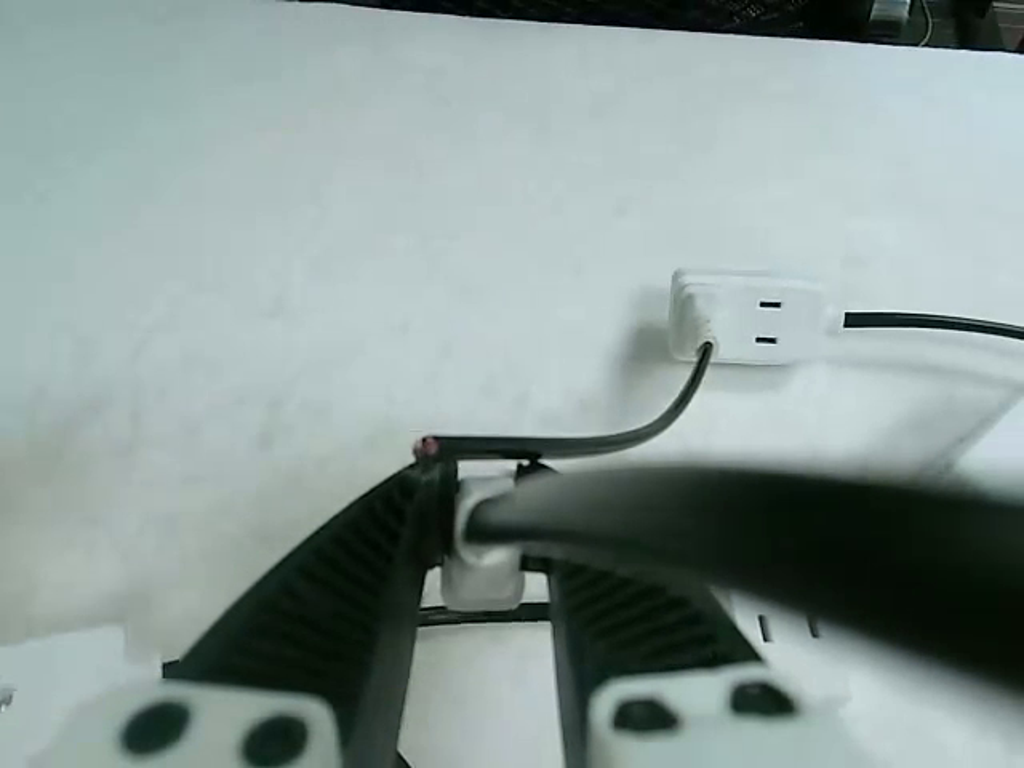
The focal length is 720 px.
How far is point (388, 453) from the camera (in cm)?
25.8
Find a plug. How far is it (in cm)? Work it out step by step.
Location: (762, 319)
Edge pixels: (669, 314), (826, 322)
Size in pixels = √((826 − 669)² + (322 − 314)²) = 157 px
True size ≈ 5.3 cm
Distance = focal length × true size / size in pixels = 720 × 5.3 / 157 = 24.3 cm
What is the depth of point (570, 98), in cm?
36.1
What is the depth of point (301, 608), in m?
0.093
